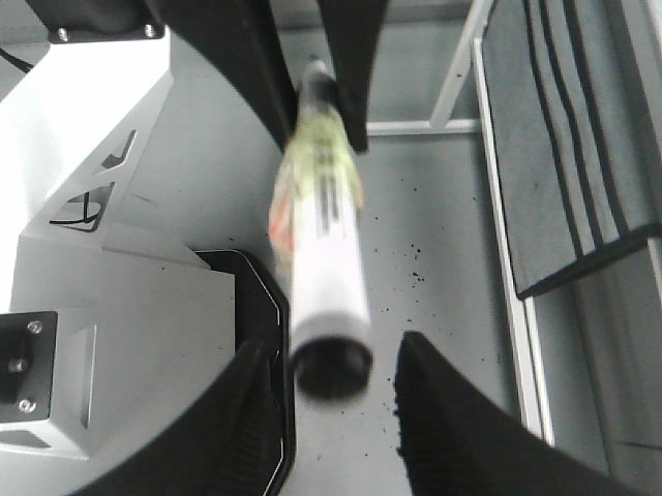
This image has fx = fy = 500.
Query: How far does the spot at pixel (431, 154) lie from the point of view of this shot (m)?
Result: Its depth is about 1.169 m.
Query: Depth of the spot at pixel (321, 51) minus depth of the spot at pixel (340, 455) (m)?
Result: About 0.262 m.
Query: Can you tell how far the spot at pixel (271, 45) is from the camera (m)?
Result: About 0.133 m from the camera.
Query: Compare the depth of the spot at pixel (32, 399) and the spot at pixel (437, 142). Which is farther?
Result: Looks like the spot at pixel (437, 142).
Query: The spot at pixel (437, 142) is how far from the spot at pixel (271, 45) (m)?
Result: I'd say 1.089 m.
